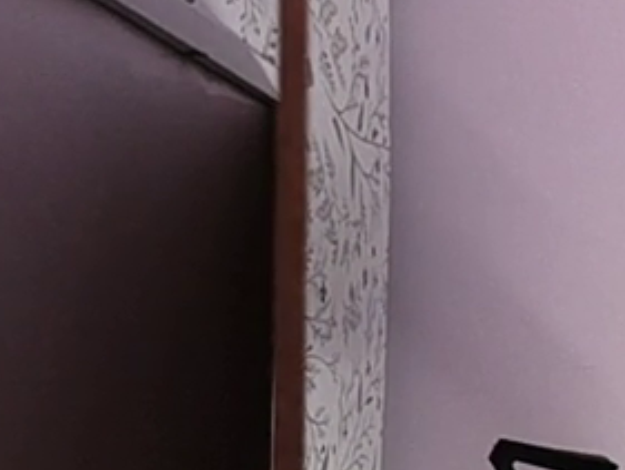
Report the depth value at pixel (x=143, y=366).
=> Pixel (x=143, y=366) sits about 0.229 meters away.
In this picture, how far from the camera is pixel (x=474, y=123)?
=> I'd say 0.738 meters.
Need the closer of pixel (x=421, y=14) and pixel (x=165, y=110) to the camera.
=> Pixel (x=165, y=110) sits closer.
How much farther than pixel (x=147, y=382) is pixel (x=468, y=168) from the camera?
=> Estimated 0.503 meters.
